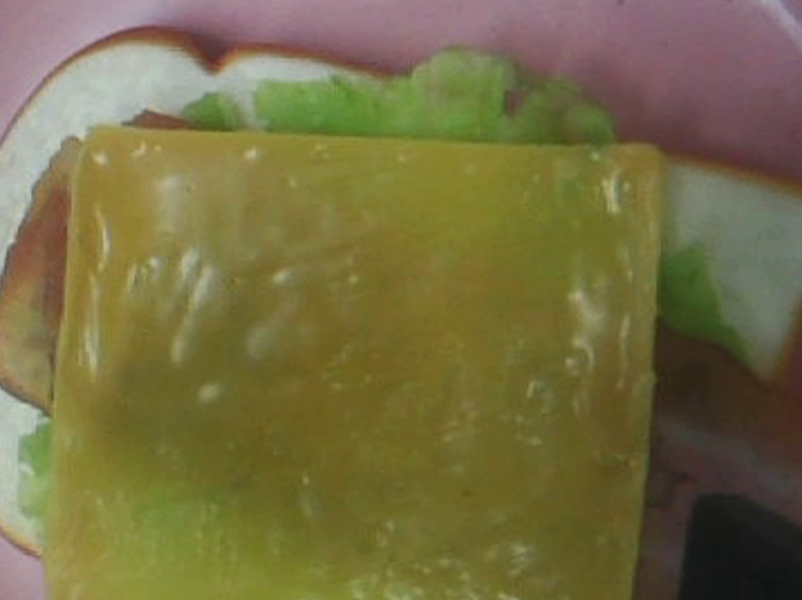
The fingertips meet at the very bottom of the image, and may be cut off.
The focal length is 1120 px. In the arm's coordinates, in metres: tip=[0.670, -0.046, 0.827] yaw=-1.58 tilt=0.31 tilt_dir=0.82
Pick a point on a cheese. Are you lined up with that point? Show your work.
Cheese: pixel (355, 379)
Spot straight below the gripper: (299, 475)
Error right in the picture: about 0.008 m
Error up in the picture: about 0.015 m
Picture right, in the arm's axes = (cos(yaw), sin(yaw)) = (cos(-1.58), sin(-1.58)) = (-0.009, -1.000)
Picture up, in the arm's axes = (-sin(yaw), cos(yaw)) = (1.000, -0.009)
Move = error right * picture right + error up * picture up = 0.008 * (-0.009, -1.000) + 0.015 * (1.000, -0.009) = (0.015, -0.008) m
Target = tip + move = (0.670, -0.046) + (0.015, -0.008) = (0.685, -0.054) m
Distance to move = sqrt(0.015^2 + (-0.008)^2) = 0.017 m
Lined up (within 0.02 m)? 0.017 < 0.02, so yes
